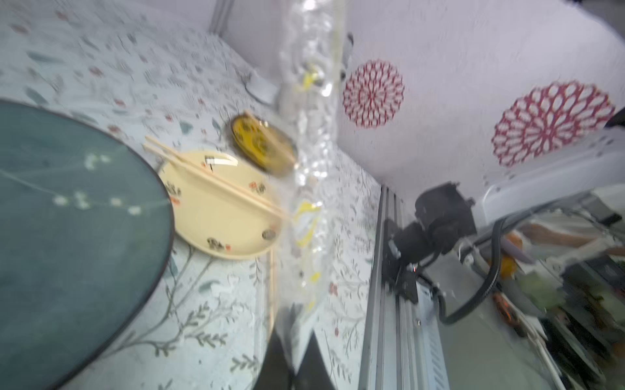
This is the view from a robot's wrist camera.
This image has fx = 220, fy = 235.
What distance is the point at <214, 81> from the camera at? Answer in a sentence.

From the lens, the point at <214, 81> is about 467 mm away.

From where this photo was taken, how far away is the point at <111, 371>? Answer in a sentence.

Relative to the camera, the point at <111, 371> sits at a depth of 129 mm.

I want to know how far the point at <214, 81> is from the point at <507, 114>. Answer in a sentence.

The real-world distance between the point at <214, 81> and the point at <507, 114> is approximately 710 mm.

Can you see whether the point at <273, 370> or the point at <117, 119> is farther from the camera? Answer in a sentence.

As for the point at <273, 370> and the point at <117, 119>, the farther away is the point at <117, 119>.

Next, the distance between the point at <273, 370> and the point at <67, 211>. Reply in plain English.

Straight-line distance, the point at <273, 370> to the point at <67, 211>: 194 mm.

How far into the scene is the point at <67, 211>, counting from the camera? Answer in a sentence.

The point at <67, 211> has a depth from the camera of 161 mm.

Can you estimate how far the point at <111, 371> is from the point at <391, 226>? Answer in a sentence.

The straight-line distance between the point at <391, 226> and the point at <111, 371> is 487 mm.

